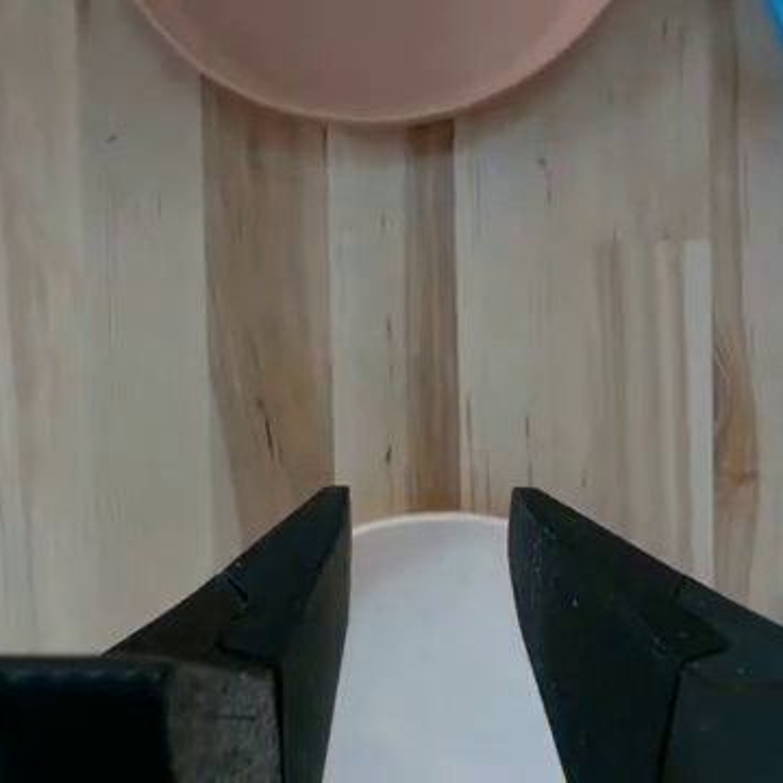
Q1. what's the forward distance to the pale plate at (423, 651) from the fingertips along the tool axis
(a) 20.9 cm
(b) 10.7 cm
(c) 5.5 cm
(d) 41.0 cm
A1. b

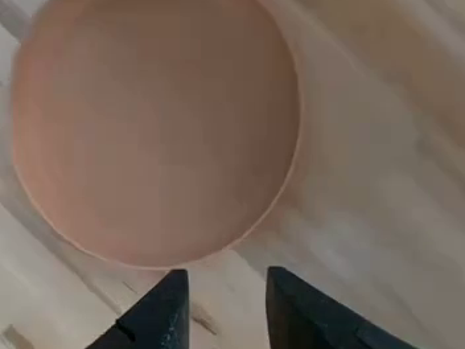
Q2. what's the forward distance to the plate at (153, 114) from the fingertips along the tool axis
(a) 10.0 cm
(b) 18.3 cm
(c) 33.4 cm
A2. b

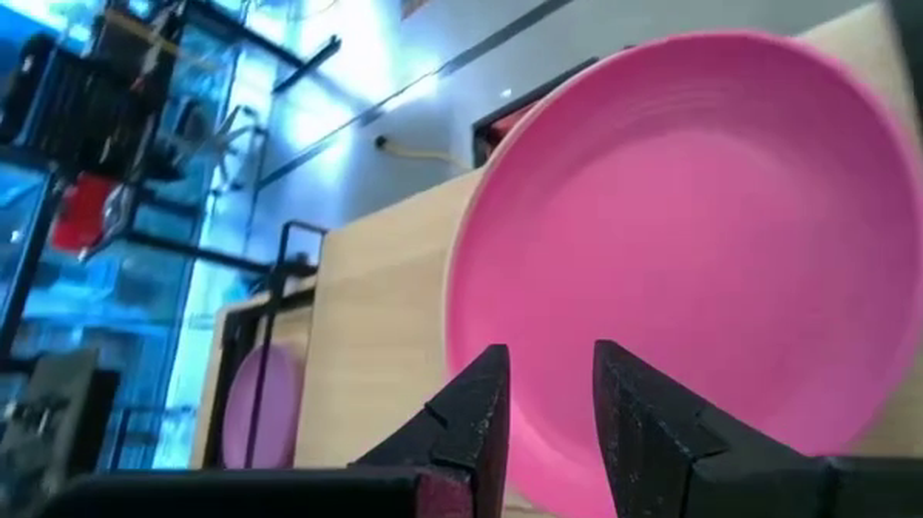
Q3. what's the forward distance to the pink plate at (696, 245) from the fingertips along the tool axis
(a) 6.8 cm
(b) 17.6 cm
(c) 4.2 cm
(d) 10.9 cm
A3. d

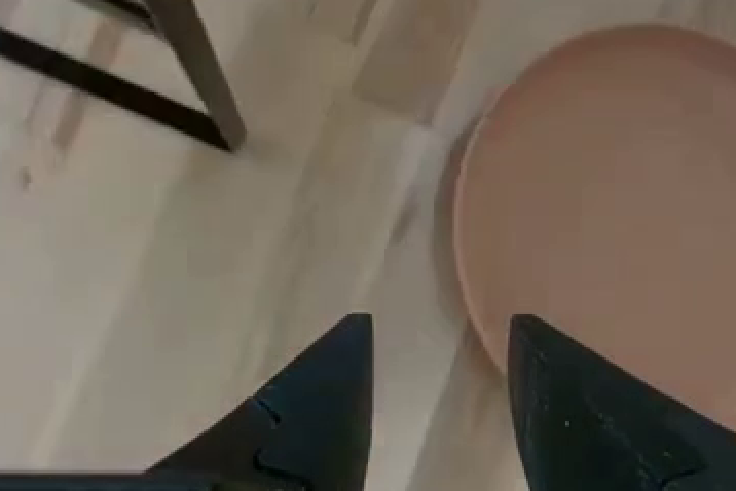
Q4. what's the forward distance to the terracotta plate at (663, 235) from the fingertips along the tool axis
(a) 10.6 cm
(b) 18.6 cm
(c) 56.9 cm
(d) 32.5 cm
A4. b

